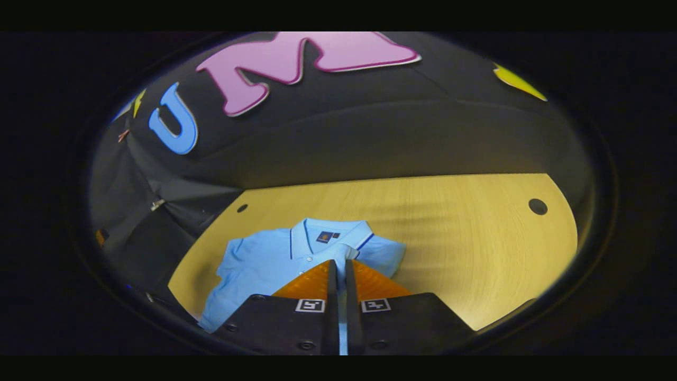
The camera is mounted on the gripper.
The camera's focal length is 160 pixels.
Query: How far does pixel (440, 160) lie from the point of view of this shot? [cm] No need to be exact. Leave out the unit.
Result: 32
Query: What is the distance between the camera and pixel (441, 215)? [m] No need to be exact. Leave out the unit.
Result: 0.27
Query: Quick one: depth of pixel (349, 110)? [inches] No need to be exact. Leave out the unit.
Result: 9
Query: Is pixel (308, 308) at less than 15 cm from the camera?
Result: yes
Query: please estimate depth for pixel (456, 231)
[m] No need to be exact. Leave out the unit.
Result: 0.23
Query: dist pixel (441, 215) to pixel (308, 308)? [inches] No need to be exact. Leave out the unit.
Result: 12
